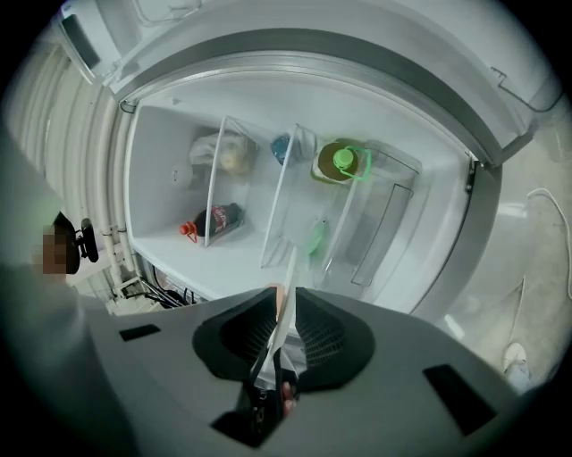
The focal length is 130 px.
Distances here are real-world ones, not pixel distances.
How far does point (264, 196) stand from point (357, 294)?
525mm

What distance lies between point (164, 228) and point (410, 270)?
73.2cm

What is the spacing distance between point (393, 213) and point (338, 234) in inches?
5.31

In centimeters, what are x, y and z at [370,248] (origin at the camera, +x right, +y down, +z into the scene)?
(19.3, 5.0, 28.3)

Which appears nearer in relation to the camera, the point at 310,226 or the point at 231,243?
the point at 231,243

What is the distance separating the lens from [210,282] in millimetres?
288

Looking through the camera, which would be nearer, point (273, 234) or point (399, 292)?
point (399, 292)

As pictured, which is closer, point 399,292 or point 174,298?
point 399,292

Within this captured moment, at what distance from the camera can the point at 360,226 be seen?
0.971ft

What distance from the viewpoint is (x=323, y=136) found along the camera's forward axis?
0.296 m

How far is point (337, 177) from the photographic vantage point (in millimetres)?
267

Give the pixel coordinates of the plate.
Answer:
[289, 284]

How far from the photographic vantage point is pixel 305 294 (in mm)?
96

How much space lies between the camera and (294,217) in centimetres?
61.0

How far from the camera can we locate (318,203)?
576 mm

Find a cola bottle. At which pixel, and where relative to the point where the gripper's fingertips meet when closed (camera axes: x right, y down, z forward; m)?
(213, 220), offset (-0.243, -0.073, 0.318)

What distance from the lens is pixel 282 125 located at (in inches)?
11.70

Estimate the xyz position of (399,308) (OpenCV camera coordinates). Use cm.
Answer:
(21.8, 15.8, 19.3)

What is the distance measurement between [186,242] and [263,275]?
0.283 m
